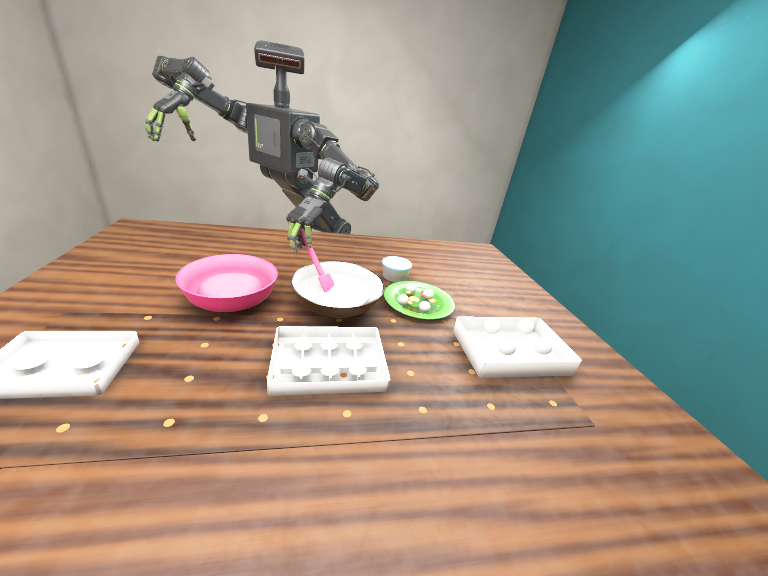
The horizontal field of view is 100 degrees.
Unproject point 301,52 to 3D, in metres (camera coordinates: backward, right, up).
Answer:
(-1.222, -0.312, 0.889)

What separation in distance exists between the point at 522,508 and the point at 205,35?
2981 millimetres

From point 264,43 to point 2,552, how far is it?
1.465m

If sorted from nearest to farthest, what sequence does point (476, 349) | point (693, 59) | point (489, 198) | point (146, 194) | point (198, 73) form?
1. point (476, 349)
2. point (198, 73)
3. point (693, 59)
4. point (146, 194)
5. point (489, 198)

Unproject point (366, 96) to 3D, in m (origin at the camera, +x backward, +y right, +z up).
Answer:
(-2.503, -0.135, 1.481)

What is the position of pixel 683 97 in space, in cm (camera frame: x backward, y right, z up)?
(-162.1, 150.0, 95.4)

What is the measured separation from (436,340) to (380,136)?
2.290 m

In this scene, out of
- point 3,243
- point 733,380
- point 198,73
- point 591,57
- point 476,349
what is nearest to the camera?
point 476,349

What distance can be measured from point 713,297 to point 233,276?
1.997 m

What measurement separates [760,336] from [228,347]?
1967mm

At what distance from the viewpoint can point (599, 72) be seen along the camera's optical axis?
2.113 meters

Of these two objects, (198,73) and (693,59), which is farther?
(693,59)

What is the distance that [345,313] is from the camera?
82.3cm

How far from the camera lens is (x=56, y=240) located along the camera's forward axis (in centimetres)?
213.5

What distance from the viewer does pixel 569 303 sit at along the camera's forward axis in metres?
2.294

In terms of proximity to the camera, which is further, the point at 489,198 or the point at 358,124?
the point at 489,198

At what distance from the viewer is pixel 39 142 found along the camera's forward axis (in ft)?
6.490

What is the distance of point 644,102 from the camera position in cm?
181.5

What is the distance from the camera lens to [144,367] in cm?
64.0

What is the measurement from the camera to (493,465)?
564 millimetres

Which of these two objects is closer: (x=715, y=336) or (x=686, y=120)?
(x=715, y=336)

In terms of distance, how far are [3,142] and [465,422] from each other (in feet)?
8.850

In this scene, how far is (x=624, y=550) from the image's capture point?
0.475 m
